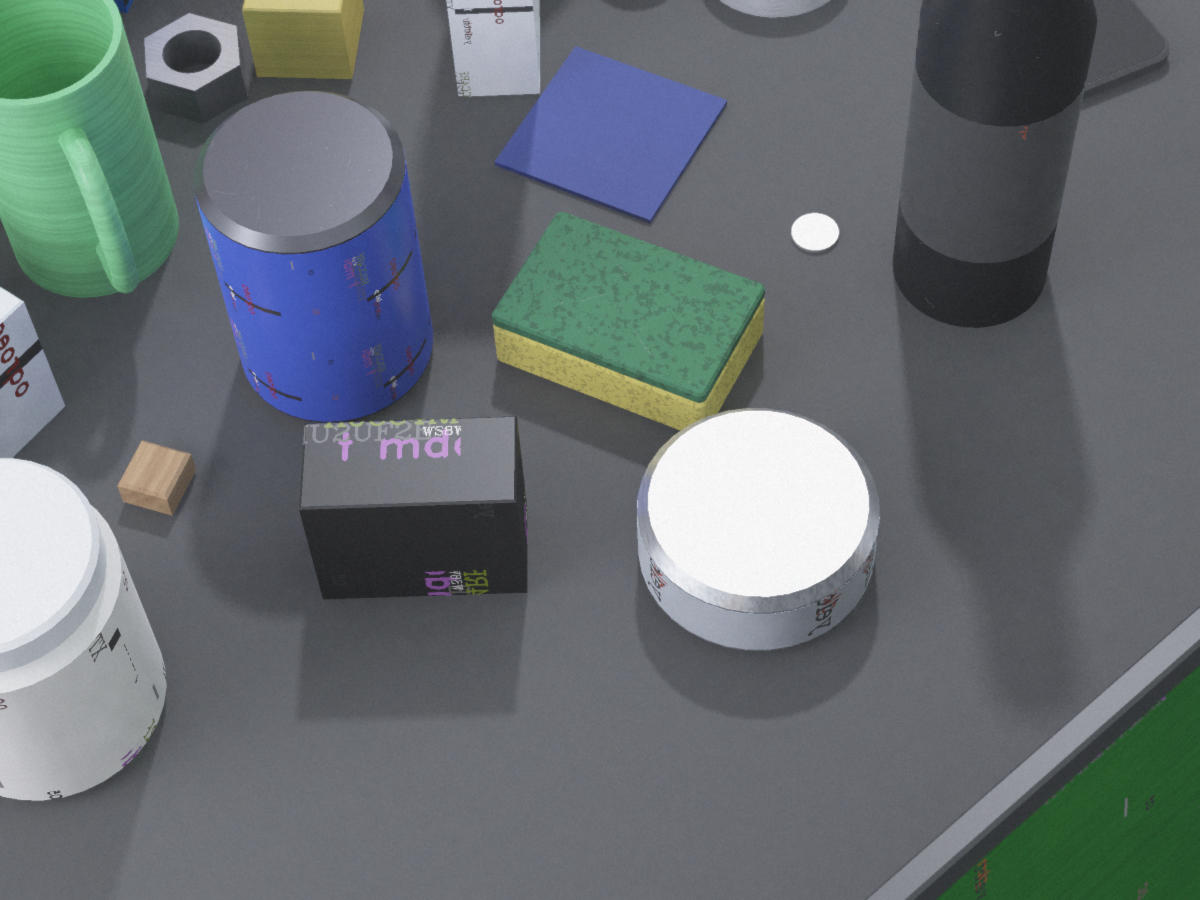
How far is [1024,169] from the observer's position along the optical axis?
2.670 feet

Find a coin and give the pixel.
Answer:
[815,233]

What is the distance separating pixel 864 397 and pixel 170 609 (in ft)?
0.882

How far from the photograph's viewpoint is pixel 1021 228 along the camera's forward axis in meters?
0.842

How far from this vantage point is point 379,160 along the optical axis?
0.802 m

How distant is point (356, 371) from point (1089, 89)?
32.9 centimetres

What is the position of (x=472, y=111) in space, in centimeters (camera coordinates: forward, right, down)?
(96.1, -5.3, -14.1)

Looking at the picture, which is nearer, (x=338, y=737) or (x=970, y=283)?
(x=338, y=737)

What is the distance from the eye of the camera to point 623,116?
0.953m

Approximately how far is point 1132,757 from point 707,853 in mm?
238

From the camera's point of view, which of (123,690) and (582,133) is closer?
(123,690)

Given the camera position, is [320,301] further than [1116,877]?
Yes

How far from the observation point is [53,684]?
2.393 ft

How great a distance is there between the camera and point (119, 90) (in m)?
0.844

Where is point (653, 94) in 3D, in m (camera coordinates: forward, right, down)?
(0.959, 0.022, -0.147)

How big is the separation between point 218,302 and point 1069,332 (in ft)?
1.086

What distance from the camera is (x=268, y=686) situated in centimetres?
81.3

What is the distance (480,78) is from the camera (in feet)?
3.135
